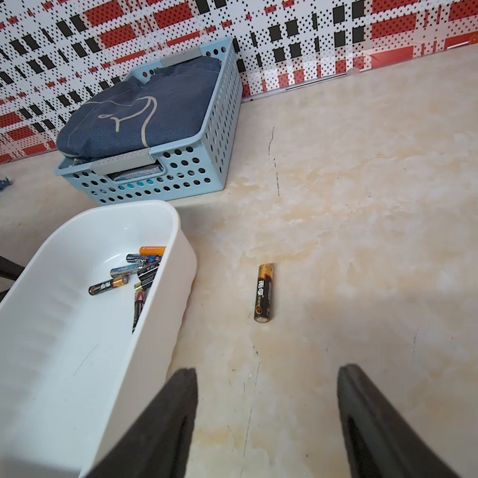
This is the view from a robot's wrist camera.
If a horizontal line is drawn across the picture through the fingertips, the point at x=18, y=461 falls below it.
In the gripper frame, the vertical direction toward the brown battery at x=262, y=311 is down.
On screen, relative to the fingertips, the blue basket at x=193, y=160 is higher.
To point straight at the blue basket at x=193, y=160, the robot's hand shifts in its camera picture up.
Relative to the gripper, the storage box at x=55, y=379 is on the left.
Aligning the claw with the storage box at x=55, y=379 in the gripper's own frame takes 0.204 metres left and 0.144 metres down.
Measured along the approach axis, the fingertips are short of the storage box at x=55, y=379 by 0.109 metres.
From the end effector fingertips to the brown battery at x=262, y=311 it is 0.139 metres.
